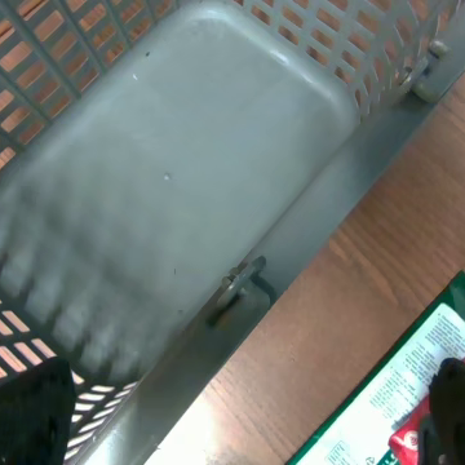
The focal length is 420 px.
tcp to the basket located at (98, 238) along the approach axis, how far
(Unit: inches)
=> 11.3 inches
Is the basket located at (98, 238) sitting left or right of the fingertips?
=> left
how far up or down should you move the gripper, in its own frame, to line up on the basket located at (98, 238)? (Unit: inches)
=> down by 4.3 inches
